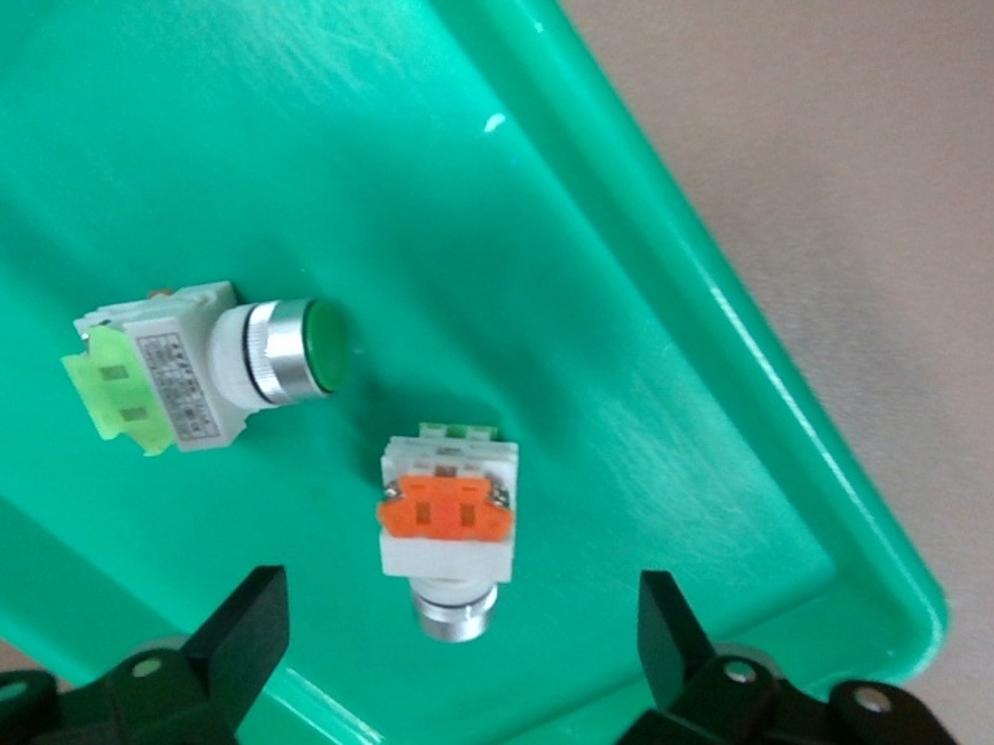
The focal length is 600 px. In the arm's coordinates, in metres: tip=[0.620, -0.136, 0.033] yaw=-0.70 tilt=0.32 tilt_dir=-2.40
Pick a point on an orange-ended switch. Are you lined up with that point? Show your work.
Orange-ended switch: at (446, 508)
Where the gripper would land: (466, 586)
Offset right in the picture ≈ -0.004 m
Offset up in the picture ≈ 0.027 m
Picture right, in the arm's axes = (cos(yaw), sin(yaw)) = (cos(-0.70), sin(-0.70)) = (0.765, -0.644)
Picture up, in the arm's axes = (-sin(yaw), cos(yaw)) = (0.644, 0.765)
Move = offset right · picture right + offset up · picture up = -0.004 · (0.765, -0.644) + 0.027 · (0.644, 0.765) = (0.014, 0.023) m
Target = tip + move = (0.620, -0.136) + (0.014, 0.023) = (0.634, -0.113) m
Distance to move = √(0.014² + 0.023²) = 0.027 m
Lined up (within 0.02 m)? 0.027 ≥ 0.02, so no
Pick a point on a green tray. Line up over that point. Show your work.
Green tray: at (432, 166)
Where the gripper would land: (466, 586)
Offset right in the picture ≈ -0.006 m
Offset up in the picture ≈ 0.111 m
Picture right, in the arm's axes = (cos(yaw), sin(yaw)) = (cos(-0.70), sin(-0.70)) = (0.765, -0.644)
Picture up, in the arm's axes = (-sin(yaw), cos(yaw)) = (0.644, 0.765)
Move = offset right · picture right + offset up · picture up = -0.006 · (0.765, -0.644) + 0.111 · (0.644, 0.765) = (0.067, 0.089) m
Target = tip + move = (0.620, -0.136) + (0.067, 0.089) = (0.687, -0.047) m
Distance to move = √(0.067² + 0.089²) = 0.111 m
Lined up to begin with (within 0.02 m)? 0.111 ≥ 0.02, so no
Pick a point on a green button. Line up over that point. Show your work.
Green button: at (326, 349)
Where the gripper would land: (466, 586)
Offset right in the picture ≈ -0.035 m
Offset up in the picture ≈ 0.067 m
Picture right, in the arm's axes = (cos(yaw), sin(yaw)) = (cos(-0.70), sin(-0.70)) = (0.765, -0.644)
Picture up, in the arm's axes = (-sin(yaw), cos(yaw)) = (0.644, 0.765)
Move = offset right · picture right + offset up · picture up = -0.035 · (0.765, -0.644) + 0.067 · (0.644, 0.765) = (0.016, 0.074) m
Target = tip + move = (0.620, -0.136) + (0.016, 0.074) = (0.636, -0.062) m
Distance to move = √(0.016² + 0.074²) = 0.076 m
Lined up to begin with (within 0.02 m)? 0.076 ≥ 0.02, so no
